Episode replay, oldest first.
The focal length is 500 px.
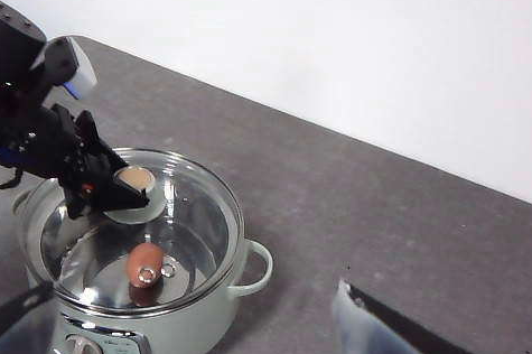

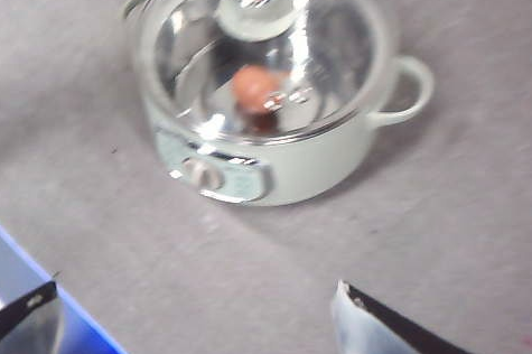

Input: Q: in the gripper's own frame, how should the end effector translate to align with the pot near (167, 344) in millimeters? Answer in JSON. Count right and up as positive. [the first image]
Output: {"right_mm": -30, "up_mm": -247}
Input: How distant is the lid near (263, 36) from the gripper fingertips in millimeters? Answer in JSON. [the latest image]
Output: {"estimate_mm": 340}
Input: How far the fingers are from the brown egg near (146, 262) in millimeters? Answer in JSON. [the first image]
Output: {"estimate_mm": 438}
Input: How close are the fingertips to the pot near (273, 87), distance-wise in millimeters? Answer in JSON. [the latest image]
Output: {"estimate_mm": 341}
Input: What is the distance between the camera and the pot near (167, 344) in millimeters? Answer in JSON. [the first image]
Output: {"estimate_mm": 504}
